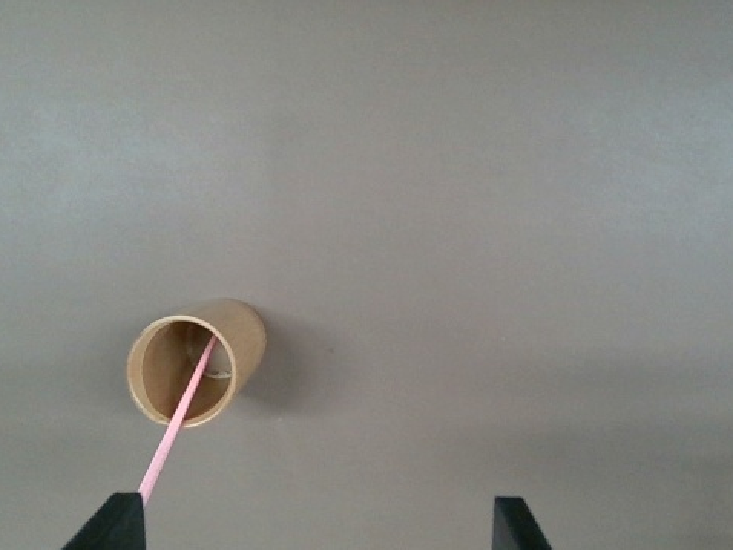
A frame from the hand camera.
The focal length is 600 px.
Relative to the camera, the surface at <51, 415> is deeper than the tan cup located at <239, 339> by 9.0 cm.
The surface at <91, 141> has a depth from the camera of 52.1 cm.
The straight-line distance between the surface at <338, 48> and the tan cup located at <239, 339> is 26.2 cm.
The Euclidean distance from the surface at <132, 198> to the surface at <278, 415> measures 23.6 cm.
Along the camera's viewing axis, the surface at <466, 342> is 53.9 cm out.
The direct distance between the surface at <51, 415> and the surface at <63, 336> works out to 7.7 cm.
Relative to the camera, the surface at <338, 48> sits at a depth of 51.6 cm.
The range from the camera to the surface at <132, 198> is 52.6 cm.
